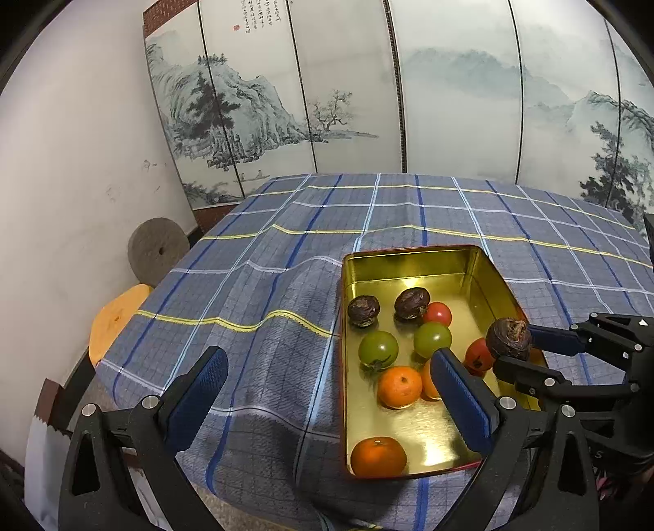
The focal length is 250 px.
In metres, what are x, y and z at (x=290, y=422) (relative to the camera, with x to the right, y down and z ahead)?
(-0.031, 0.123, 0.184)

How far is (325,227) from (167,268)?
4.611 ft

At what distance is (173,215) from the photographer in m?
1.51

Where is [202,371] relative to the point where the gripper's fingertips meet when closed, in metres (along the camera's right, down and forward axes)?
(-0.050, 0.004, -0.044)

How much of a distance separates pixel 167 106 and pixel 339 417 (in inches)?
71.66

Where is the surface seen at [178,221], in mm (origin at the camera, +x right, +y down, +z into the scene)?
(-1081, -395, 1551)

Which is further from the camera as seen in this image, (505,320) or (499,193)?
(499,193)

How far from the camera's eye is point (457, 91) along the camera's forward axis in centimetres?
63.4

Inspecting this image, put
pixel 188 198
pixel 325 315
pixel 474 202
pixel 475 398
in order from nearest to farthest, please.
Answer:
pixel 475 398
pixel 325 315
pixel 474 202
pixel 188 198

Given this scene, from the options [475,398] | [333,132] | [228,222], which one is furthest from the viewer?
[333,132]

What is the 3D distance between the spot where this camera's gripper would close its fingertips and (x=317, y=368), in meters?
0.12

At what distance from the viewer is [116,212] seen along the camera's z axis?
1067 mm

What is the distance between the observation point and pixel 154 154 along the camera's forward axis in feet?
4.10

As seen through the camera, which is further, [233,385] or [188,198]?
[188,198]

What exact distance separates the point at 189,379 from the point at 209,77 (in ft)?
5.04

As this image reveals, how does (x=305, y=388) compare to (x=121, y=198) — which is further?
(x=121, y=198)

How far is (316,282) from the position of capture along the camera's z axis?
309 mm

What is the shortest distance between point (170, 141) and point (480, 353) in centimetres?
187.5

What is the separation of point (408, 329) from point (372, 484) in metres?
0.16

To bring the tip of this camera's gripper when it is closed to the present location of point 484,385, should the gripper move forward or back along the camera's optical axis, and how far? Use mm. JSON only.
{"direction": "back", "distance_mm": 57}

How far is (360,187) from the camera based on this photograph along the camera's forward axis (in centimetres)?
58.2

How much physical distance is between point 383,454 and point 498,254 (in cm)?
33.7

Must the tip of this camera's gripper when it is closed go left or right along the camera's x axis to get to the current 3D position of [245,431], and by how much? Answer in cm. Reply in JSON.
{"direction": "left", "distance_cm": 6.4}

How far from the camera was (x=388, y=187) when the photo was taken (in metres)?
0.56

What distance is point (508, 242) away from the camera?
0.35 metres

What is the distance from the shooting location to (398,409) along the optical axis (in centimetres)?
19.2

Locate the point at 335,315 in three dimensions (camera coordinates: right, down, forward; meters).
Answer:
(0.009, 0.045, 0.282)
